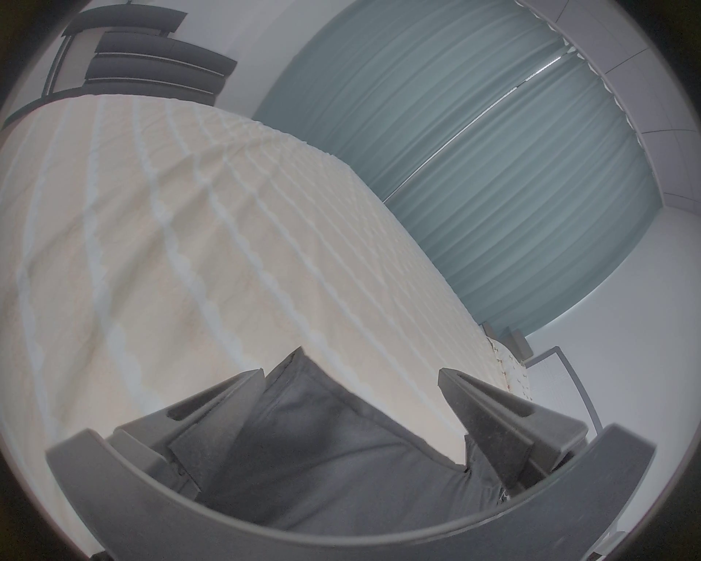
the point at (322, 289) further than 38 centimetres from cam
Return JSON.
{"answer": false}
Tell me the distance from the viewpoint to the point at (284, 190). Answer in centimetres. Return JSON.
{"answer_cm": 34.4}
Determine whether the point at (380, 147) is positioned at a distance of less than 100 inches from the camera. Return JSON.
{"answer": true}
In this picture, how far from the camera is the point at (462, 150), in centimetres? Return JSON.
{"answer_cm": 100.4}
